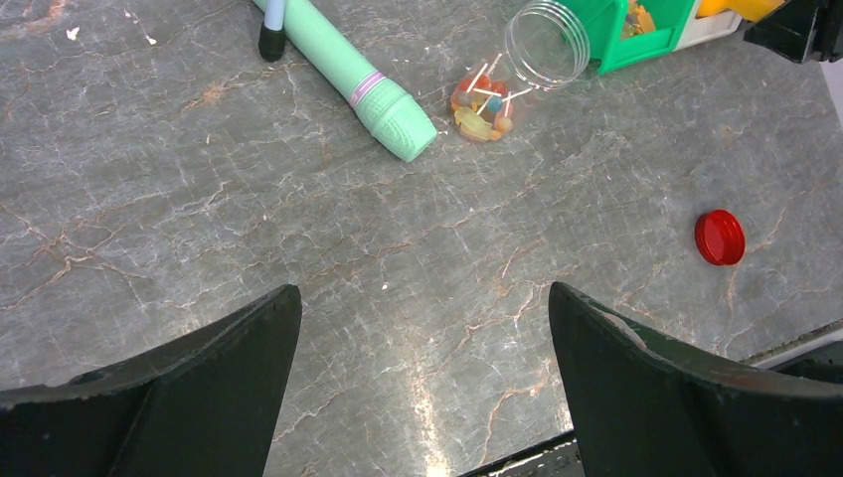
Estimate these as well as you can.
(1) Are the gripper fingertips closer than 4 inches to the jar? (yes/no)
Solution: No
